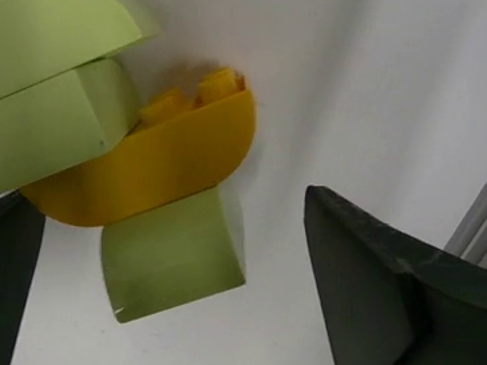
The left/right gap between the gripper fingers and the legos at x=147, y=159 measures 0.2 inches to the left.
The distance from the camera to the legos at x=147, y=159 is 5.0 inches.
